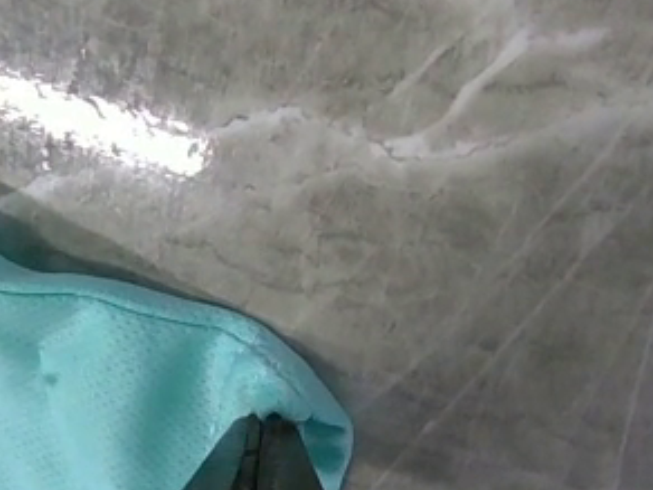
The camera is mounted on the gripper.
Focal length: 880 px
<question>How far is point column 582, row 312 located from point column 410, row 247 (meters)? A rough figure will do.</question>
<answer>approx 0.03 metres</answer>
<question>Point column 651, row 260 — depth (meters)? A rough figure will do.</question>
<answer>I'd say 0.13 metres.</answer>
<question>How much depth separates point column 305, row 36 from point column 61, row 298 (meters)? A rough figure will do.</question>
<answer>About 0.02 metres further away.</answer>
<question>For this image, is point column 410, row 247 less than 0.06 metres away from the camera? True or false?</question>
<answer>False</answer>
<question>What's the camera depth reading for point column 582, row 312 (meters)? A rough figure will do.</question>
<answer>Maybe 0.13 metres.</answer>
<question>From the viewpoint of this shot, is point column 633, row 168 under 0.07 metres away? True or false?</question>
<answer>False</answer>
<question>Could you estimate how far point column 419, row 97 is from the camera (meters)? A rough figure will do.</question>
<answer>Around 0.13 metres.</answer>
